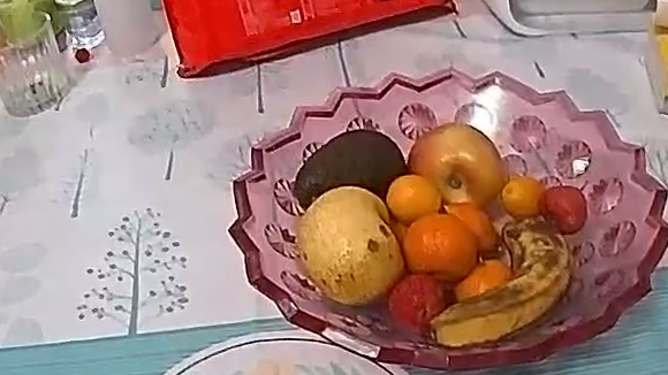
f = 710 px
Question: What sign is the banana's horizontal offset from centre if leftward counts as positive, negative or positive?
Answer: Negative

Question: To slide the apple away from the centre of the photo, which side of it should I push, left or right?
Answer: Left

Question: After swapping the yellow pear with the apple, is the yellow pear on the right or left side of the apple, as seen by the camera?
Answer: Right

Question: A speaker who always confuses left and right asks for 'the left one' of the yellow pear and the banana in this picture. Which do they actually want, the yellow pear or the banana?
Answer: The banana

